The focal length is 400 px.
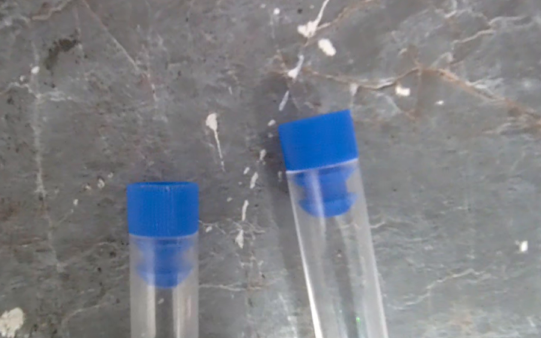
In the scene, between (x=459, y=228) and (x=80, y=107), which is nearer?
(x=80, y=107)

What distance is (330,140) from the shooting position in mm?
89

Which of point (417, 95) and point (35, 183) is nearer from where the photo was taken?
point (35, 183)

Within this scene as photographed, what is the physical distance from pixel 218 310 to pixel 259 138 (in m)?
0.040

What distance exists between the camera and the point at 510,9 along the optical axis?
118 millimetres

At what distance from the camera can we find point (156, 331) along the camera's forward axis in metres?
0.088

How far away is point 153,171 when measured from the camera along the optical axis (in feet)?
0.301

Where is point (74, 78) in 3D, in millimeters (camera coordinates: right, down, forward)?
(-45, -20, 86)

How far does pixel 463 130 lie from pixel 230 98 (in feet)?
0.192

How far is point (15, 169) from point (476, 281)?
11.6 centimetres

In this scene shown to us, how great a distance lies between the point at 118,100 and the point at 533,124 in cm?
10.3

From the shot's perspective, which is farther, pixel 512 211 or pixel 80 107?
pixel 512 211

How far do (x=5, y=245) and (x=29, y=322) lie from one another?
18mm

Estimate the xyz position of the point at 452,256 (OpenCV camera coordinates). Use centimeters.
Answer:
(4.3, 2.1, 11.5)

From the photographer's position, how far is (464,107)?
11.5 cm

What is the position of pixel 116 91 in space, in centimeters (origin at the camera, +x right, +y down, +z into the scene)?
(-3.6, -1.7, 8.9)

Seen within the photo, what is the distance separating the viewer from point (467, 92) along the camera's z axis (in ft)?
0.379

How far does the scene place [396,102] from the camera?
110 millimetres

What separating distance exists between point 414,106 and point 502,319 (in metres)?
0.056

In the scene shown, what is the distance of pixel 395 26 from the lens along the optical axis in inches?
4.31

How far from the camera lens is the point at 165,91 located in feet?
0.303
